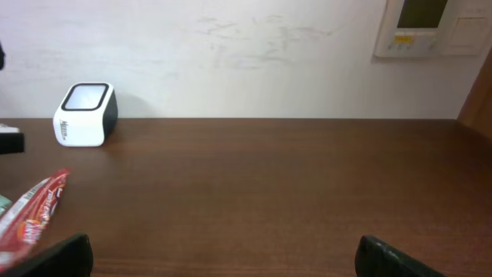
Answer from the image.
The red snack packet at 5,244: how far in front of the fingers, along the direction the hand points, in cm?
14.6
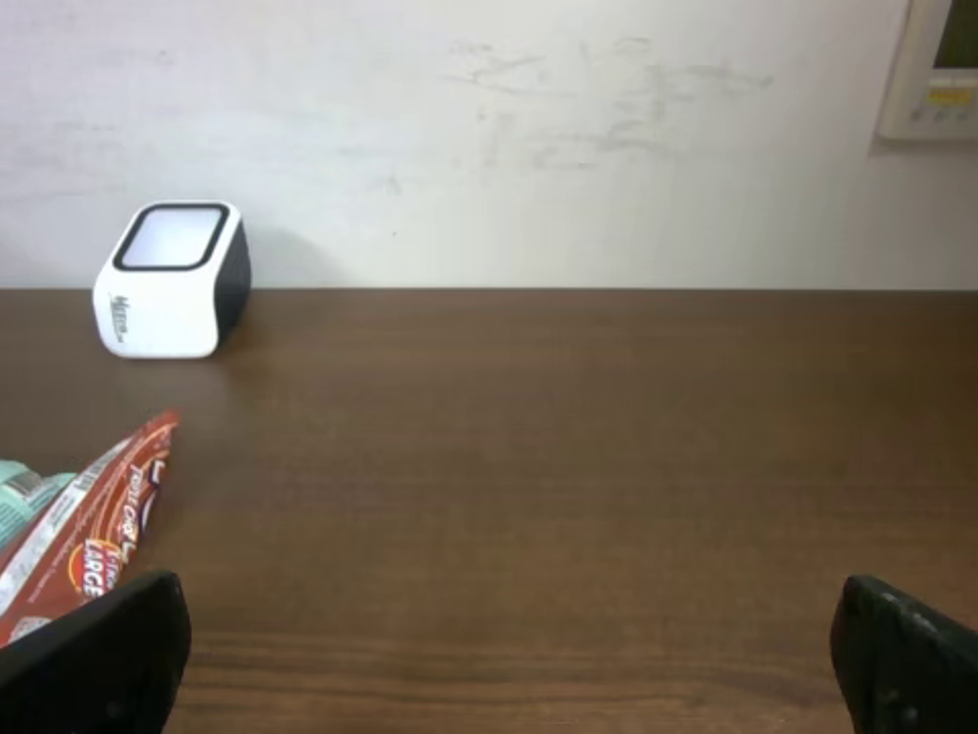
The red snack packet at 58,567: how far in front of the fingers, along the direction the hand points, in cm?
15.9
